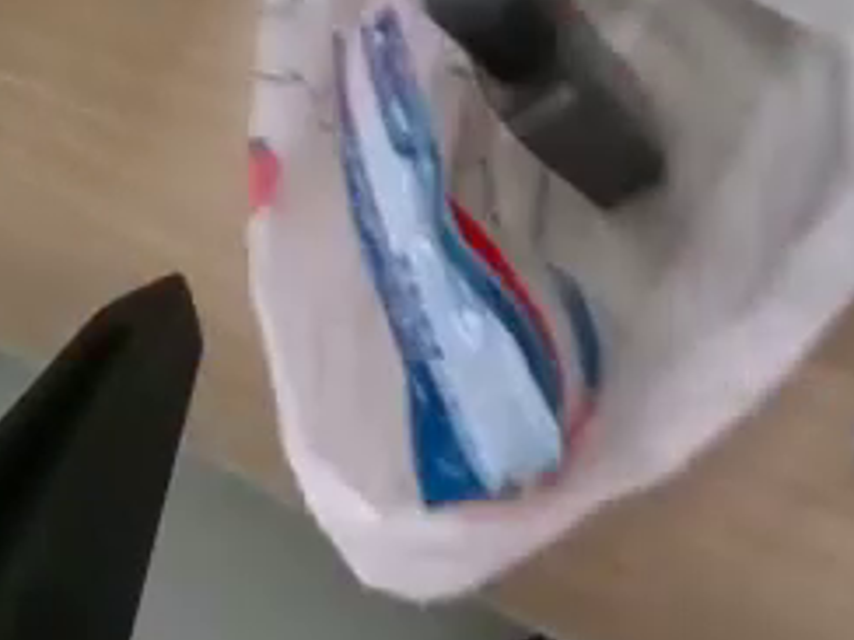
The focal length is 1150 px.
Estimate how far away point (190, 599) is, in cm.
141.8
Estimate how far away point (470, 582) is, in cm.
43.6
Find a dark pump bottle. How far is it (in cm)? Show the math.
Location: (568, 96)
Edge pixels: (492, 96), (586, 18)
Size in the image = sqrt((586 - 492)^2 + (96 - 18)^2) = 122 px
Physical size: about 4.2 cm
Distance from the camera = focal length * physical size / size in the image = 1150 * 4.2 / 122 = 39.6 cm
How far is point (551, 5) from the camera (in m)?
0.372
